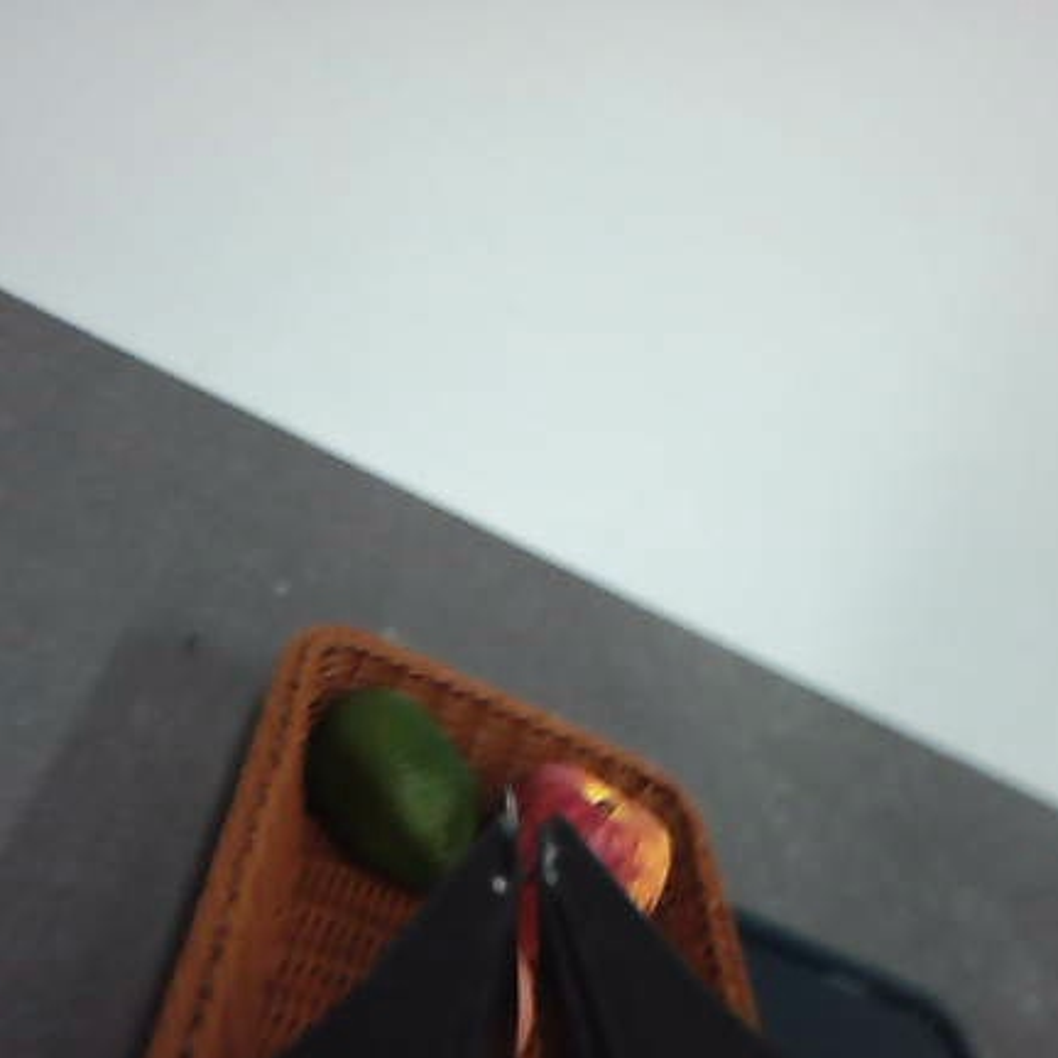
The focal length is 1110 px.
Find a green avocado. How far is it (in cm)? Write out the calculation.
Position in the image: (390, 784)
Edge pixels: (333, 837), (449, 738)
Span in the image = sqrt((449 - 333)**2 + (837 - 738)**2) = 153 px
Actual span ~ 5.7 cm
Distance = focal length * actual span / span in the image = 1110 * 5.7 / 153 = 41.4 cm
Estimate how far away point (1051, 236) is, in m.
0.70
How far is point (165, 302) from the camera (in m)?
0.71
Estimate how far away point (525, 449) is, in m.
0.76
